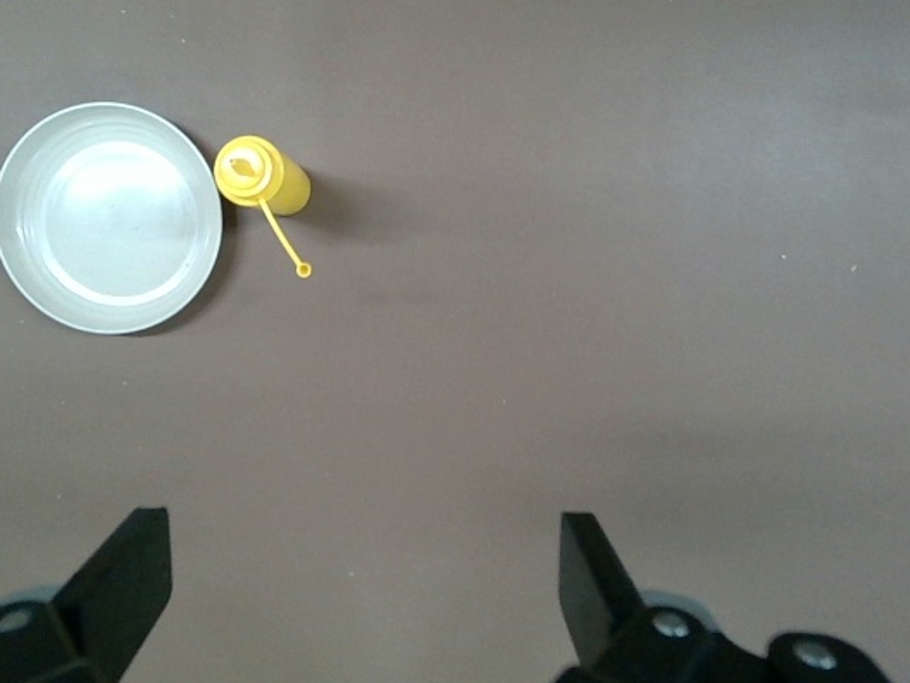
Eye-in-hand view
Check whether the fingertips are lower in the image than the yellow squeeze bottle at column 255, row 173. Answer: Yes
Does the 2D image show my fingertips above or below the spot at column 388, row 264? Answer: Below
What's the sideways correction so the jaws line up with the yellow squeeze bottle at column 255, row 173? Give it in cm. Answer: Left: 9.2 cm
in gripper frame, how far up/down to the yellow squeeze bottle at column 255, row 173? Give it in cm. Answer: Up: 10.0 cm
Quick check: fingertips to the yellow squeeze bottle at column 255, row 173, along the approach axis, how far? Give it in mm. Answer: About 295 mm
